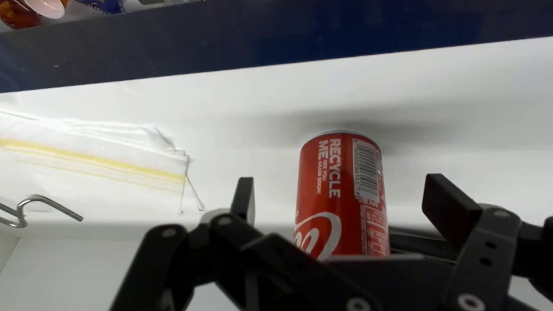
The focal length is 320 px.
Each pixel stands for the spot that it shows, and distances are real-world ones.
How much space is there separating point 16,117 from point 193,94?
142 millimetres

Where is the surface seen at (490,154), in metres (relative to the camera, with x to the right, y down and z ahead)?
(0.144, 0.002, 0.215)

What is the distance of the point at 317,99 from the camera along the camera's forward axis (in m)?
0.18

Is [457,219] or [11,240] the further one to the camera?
[11,240]

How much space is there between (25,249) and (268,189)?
49.0 centimetres

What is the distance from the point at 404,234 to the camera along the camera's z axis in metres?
0.35

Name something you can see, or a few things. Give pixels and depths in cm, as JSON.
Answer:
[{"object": "red cylindrical metal drink can", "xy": [341, 189], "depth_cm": 18.0}, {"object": "smooth white shelf", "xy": [242, 104], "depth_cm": 19.4}]

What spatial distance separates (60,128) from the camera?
23.4 centimetres

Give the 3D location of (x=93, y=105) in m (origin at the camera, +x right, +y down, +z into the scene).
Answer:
(-0.123, -0.031, 0.208)

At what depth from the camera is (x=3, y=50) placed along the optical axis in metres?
0.24

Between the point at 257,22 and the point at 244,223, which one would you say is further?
the point at 257,22

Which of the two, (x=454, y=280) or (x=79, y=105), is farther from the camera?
(x=79, y=105)

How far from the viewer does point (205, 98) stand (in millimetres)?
193

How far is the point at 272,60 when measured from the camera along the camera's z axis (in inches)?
6.58

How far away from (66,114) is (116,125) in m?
0.03

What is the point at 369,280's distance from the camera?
8.6 cm

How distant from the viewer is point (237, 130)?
0.716 ft

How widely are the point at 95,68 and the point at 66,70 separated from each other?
23mm
